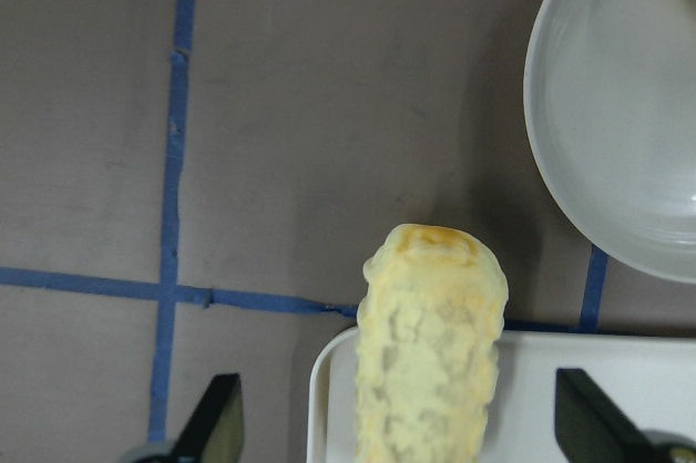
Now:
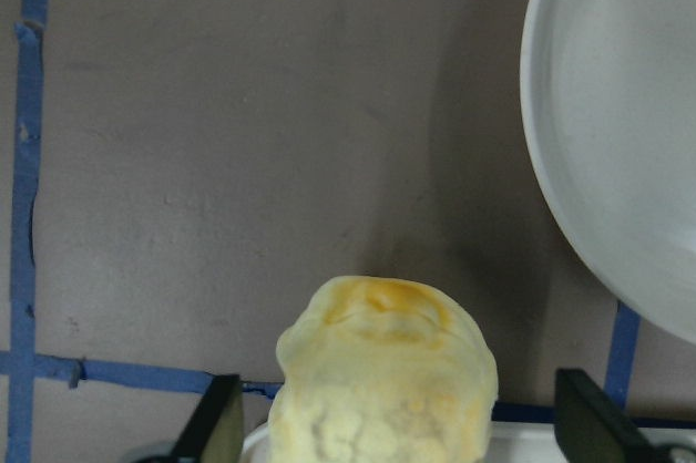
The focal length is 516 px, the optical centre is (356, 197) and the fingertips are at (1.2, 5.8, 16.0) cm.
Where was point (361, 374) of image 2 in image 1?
[422, 283]
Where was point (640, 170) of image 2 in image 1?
[607, 153]
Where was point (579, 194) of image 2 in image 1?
[564, 170]
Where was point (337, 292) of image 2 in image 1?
[403, 233]
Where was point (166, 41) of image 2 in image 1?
[276, 63]
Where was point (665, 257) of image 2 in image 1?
[625, 214]
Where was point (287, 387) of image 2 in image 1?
[371, 294]
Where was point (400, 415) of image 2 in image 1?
[447, 309]
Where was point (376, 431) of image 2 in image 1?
[431, 319]
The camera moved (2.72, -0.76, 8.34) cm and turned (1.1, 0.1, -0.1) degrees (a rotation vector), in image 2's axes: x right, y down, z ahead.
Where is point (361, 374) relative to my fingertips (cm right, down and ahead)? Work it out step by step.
Same point in image 1: (422, 283)
Lens distortion: small
With the camera's turn undone = (422, 283) rotated by (-1.1, -0.1, 0.1) degrees = (421, 293)
Disparity in y = 293 - 374 = -81 px
Pixels from centre = 293 - 197 = 96 px
Depth = (focal length * move down - pixels from centre * move ahead) / disparity = (516 * (-0.76) - 96 * 8.34) / (-81) = (-392.16 - 800.64) / (-81) = -1192.8 / (-81) = 14.7 cm
Right of the camera = (x - centre x) * depth / focal length = (361 - 356) * 14.7 / 516 = 0.1 cm
Down from the camera = (y - centre y) * depth / focal length = (374 - 197) * 14.7 / 516 = 5.0 cm
From the fingertips = (right, down, depth) - fingertips = (0.1, 5.0, 14.7) - (1.2, 5.8, 16.0) = (-1.1, -0.8, -1.3) cm
Would closing now pinch that exact spot? yes
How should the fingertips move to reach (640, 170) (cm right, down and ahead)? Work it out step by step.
Same point in image 1: (607, 153)
Lens distortion: small
With the camera's turn undone = (607, 153) rotated by (-1.1, -0.1, 0.1) degrees = (606, 163)
Disparity in x = 606 - 640 = -34 px
Pixels from centre = 606 - 356 = 250 px
Depth = (focal length * move right - pixels from centre * move ahead) / disparity = (516 * 2.72 - 250 * 8.34) / (-34) = (1403.52 - 2085) / (-34) = -681.48 / (-34) = 20.0 cm
Right of the camera = (x - centre x) * depth / focal length = (640 - 356) * 20.0 / 516 = 11.0 cm
Down from the camera = (y - centre y) * depth / focal length = (170 - 197) * 20.0 / 516 = -1.0 cm
From the fingertips = (right, down, depth) - fingertips = (11.0, -1.0, 20.0) - (1.2, 5.8, 16.0) = (9.8, -6.8, 4.0) cm
Would closing now pinch that exact spot? no
